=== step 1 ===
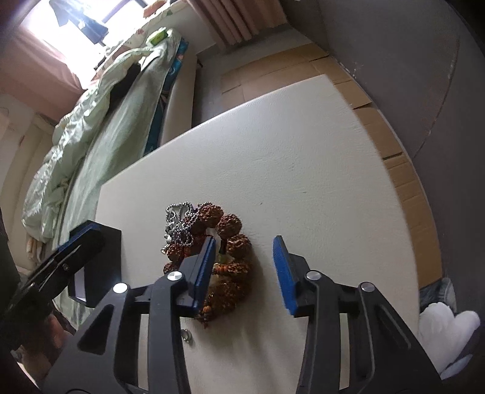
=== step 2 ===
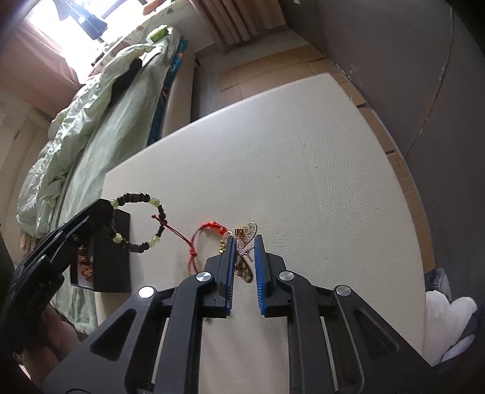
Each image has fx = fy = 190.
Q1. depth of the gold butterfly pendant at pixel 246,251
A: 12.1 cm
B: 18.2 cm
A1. A: 12.1 cm

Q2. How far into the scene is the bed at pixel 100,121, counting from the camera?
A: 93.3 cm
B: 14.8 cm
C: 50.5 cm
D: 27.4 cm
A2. C: 50.5 cm

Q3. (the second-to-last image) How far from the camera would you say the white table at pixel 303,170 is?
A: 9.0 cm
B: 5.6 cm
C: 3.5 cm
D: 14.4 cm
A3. D: 14.4 cm

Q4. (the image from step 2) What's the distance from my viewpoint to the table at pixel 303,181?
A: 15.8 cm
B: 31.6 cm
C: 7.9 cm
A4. A: 15.8 cm

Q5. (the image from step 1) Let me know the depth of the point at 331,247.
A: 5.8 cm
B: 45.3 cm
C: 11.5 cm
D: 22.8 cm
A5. C: 11.5 cm

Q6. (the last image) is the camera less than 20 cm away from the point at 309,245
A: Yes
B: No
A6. A: Yes

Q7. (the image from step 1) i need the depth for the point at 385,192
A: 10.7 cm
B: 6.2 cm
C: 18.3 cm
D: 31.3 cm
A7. A: 10.7 cm

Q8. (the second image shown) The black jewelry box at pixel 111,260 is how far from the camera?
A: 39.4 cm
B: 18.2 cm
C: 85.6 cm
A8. B: 18.2 cm

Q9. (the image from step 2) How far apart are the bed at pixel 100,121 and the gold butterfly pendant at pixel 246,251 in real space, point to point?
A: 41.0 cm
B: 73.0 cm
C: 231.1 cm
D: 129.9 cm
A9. B: 73.0 cm

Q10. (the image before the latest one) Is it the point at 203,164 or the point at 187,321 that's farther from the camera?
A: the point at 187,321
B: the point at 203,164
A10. B: the point at 203,164

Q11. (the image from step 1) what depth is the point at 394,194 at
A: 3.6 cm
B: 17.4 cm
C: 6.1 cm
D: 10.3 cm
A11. D: 10.3 cm

